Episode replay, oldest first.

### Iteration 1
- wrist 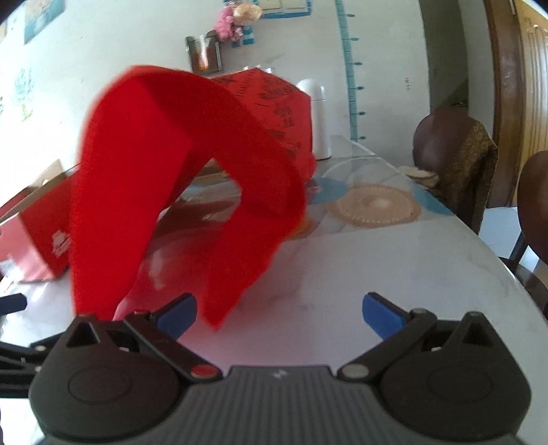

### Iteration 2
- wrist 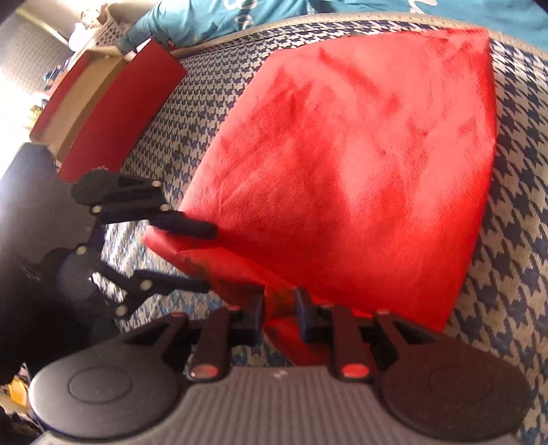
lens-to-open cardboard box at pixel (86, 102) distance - 44 cm
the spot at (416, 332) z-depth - 7 cm
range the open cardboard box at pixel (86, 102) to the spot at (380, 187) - 70 cm
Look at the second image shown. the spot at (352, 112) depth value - 17 cm
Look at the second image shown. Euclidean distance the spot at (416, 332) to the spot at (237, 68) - 39 cm
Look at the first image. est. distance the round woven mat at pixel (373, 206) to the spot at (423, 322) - 29 cm
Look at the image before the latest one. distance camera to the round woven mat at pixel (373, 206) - 35 cm
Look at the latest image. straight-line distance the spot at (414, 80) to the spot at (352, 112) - 6 cm
